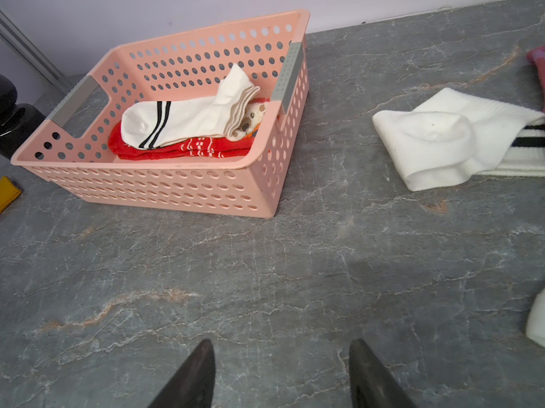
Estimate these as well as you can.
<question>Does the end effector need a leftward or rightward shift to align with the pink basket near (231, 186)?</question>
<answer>Pretty sure it's left.</answer>
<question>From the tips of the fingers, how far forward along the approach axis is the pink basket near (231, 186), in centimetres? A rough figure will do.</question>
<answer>I'd say 12 centimetres.</answer>
